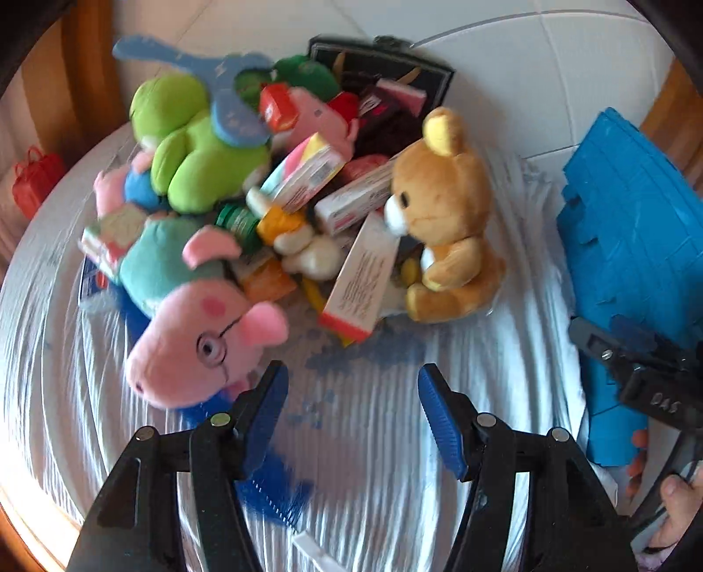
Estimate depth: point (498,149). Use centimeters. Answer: 54.7 cm.
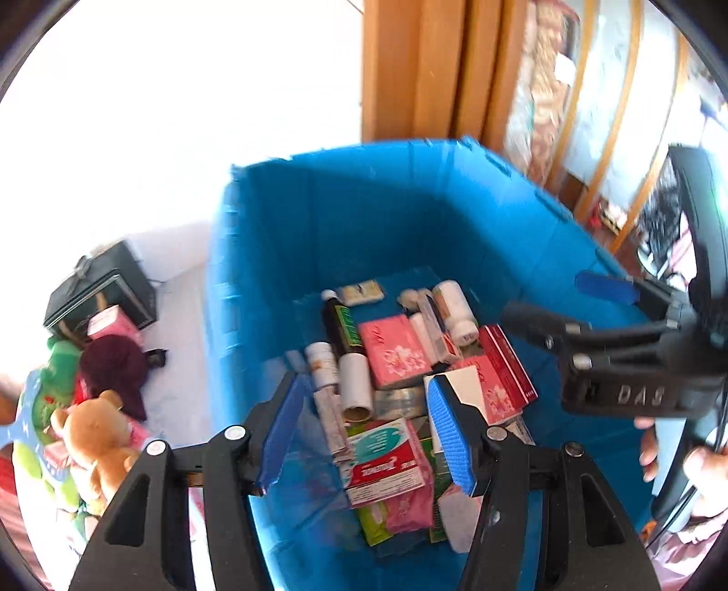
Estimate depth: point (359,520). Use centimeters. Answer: 27.9 cm.
